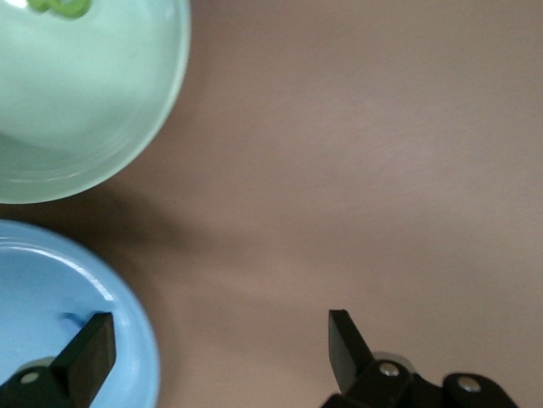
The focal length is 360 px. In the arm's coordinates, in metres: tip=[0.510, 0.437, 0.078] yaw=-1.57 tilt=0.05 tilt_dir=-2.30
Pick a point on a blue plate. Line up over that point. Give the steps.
Blue plate: at (23, 286)
Going straight down, the gripper lands at: (225, 254)
Offset right in the image ≈ -0.134 m
Offset up in the image ≈ -0.018 m
Image right, in the arm's axes = (cos(yaw), sin(yaw)) = (cos(-1.57), sin(-1.57)) = (0.001, -1.000)
Image up, in the arm's axes = (-sin(yaw), cos(yaw)) = (1.000, 0.001)
Move = offset right × image right + offset up × image up = -0.134 × (0.001, -1.000) + (-0.018) × (1.000, 0.001) = (-0.018, 0.134) m
Target = tip + move = (0.510, 0.437) + (-0.018, 0.134) = (0.492, 0.571) m
Length of the move = √((-0.018)² + 0.134²) = 0.135 m
Lined up before the move (within 0.02 m)? 0.135 ≥ 0.02, so no
